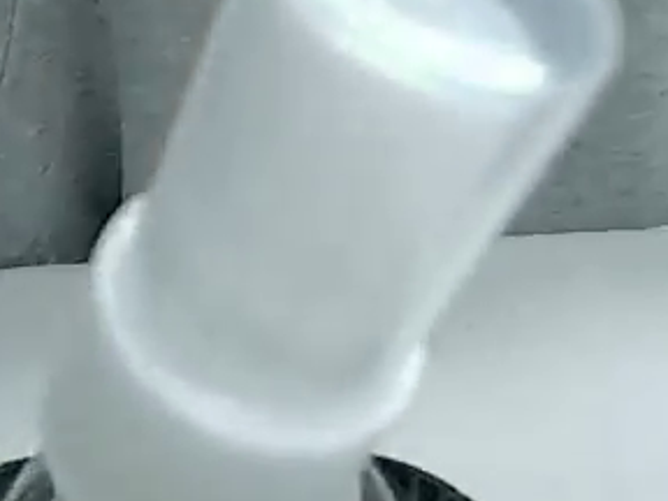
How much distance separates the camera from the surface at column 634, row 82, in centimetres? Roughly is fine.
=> about 39 cm
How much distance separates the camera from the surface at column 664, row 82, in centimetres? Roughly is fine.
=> about 39 cm
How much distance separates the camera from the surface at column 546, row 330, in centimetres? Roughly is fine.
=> about 39 cm
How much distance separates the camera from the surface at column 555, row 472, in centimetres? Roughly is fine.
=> about 32 cm
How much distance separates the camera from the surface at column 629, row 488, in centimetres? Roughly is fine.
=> about 31 cm
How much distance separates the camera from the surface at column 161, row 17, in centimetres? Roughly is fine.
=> about 37 cm
